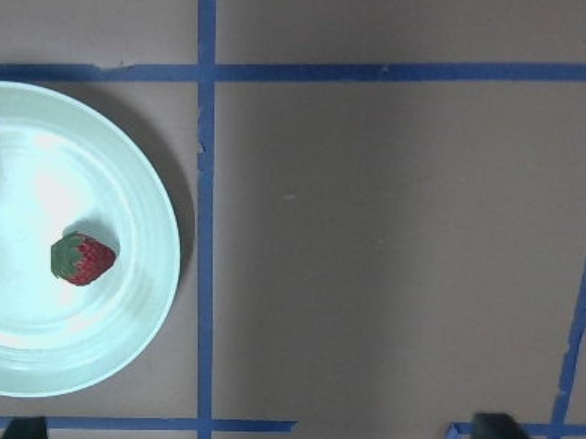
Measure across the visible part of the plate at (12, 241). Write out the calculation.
Real size ~ 19.4 cm
Opposite edges: (12, 83), (12, 394)
Size in pixels = 394 - 83 = 311 px
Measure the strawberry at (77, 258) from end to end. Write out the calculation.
Real size ~ 3.5 cm
Opposite edges: (52, 246), (104, 272)
Size in pixels = sqrt((104 - 52)**2 + (272 - 246)**2) = 58 px
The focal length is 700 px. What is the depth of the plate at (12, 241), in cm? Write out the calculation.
Distance from the camera = focal length * real size / size in pixels = 700 * 19.4 / 311 = 43.7 cm
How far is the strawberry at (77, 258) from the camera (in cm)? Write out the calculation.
Distance from the camera = focal length * real size / size in pixels = 700 * 3.5 / 58 = 42.2 cm
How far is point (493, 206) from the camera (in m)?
0.42
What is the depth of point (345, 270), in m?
0.43
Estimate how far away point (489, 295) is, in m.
0.44
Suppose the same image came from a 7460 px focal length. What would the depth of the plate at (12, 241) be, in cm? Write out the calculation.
Distance from the camera = focal length * real size / size in pixels = 7460 * 19.4 / 311 = 465.4 cm
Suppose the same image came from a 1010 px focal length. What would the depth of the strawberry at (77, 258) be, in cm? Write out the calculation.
Distance from the camera = focal length * real size / size in pixels = 1010 * 3.5 / 58 = 60.9 cm
